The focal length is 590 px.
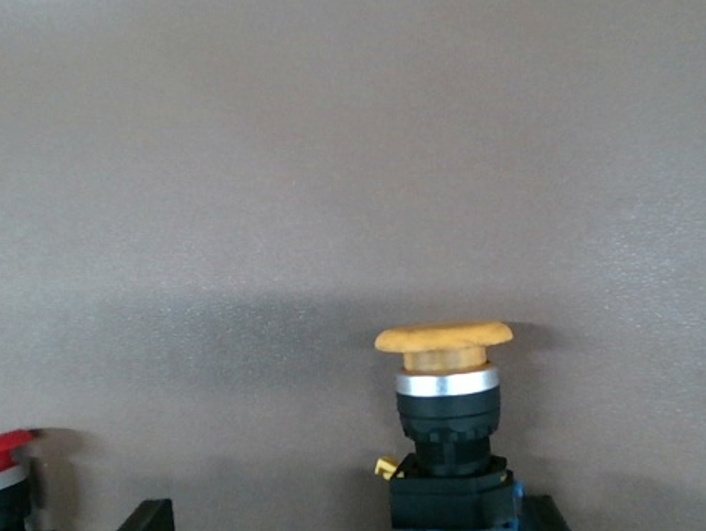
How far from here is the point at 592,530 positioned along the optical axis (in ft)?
0.549

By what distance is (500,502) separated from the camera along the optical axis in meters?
0.152

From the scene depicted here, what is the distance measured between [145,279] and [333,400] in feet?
0.271

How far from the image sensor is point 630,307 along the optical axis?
0.170 m

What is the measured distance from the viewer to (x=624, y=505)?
0.543 feet

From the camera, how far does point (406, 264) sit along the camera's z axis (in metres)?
0.191

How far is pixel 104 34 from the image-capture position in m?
0.233

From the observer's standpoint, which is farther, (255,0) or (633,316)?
(255,0)

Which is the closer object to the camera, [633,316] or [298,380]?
[633,316]

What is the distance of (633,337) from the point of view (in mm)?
169

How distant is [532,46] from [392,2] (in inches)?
1.96

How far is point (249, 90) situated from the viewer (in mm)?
213

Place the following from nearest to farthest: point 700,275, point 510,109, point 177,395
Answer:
1. point 700,275
2. point 510,109
3. point 177,395

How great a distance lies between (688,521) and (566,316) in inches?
2.67

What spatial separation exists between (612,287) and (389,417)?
0.262 feet

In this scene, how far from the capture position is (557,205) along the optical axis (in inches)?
7.06

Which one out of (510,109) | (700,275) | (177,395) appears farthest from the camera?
(177,395)

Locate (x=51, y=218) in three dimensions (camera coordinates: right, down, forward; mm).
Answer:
(-115, -18, 232)

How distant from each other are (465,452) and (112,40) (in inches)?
7.77

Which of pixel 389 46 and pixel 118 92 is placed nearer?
pixel 389 46

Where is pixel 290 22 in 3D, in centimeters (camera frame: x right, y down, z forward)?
(-2.2, -8.5, 21.1)

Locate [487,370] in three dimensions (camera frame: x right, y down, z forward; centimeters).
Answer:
(3.6, 2.8, 15.6)

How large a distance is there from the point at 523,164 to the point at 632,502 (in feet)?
0.351
